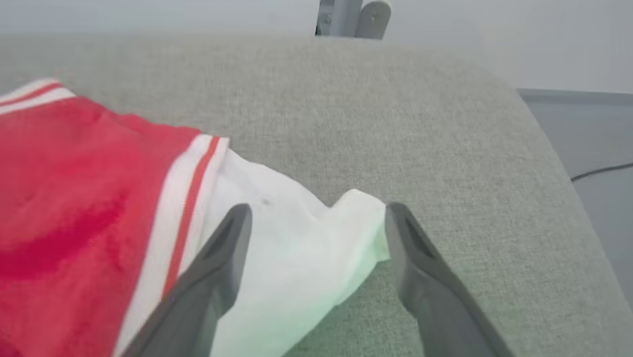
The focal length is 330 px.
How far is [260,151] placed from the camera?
0.669ft

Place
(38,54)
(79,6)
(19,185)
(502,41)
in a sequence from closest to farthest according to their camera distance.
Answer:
(19,185) < (38,54) < (79,6) < (502,41)

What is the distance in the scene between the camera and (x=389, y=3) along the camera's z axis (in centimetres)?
41.7

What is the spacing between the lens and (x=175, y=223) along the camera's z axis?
154 millimetres

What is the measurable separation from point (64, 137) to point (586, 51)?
756mm

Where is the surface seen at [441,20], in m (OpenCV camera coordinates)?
(0.178, -0.225, 0.455)

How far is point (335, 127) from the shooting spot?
0.745ft

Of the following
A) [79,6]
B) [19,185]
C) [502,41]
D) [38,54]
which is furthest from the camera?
[502,41]

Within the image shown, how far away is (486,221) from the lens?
211 millimetres

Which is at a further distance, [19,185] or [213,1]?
[213,1]

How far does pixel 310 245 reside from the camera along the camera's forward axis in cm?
16.4

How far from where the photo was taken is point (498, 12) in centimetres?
45.9

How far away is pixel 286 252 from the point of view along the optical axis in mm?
163

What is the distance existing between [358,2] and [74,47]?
1.032ft

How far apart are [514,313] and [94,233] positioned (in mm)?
219

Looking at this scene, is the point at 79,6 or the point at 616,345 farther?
the point at 79,6

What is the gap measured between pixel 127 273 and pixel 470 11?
51.2 cm

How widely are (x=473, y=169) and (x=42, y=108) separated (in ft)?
0.899

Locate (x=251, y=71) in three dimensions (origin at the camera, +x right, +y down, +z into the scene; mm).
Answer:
(-49, -81, 241)

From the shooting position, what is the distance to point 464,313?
70 millimetres

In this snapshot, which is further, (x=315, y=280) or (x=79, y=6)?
(x=79, y=6)

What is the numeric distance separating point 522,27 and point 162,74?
0.529 meters

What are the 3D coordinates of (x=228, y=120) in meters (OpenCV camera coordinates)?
(-0.058, -0.038, 0.212)
